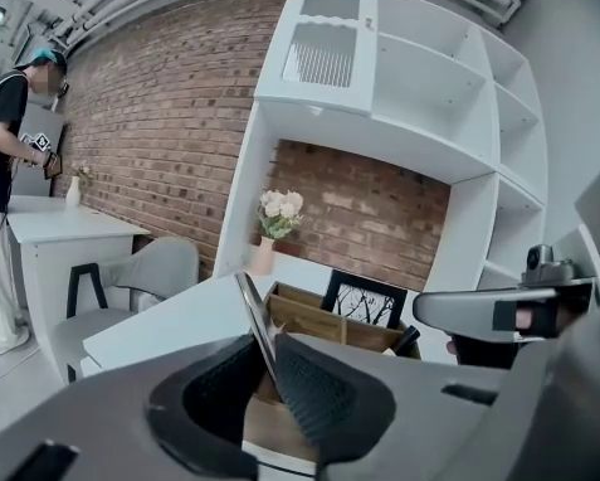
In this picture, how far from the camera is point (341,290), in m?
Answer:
Roughly 0.259 m
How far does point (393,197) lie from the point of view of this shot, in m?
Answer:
Roughly 0.735 m
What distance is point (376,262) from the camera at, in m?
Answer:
Roughly 0.759 m
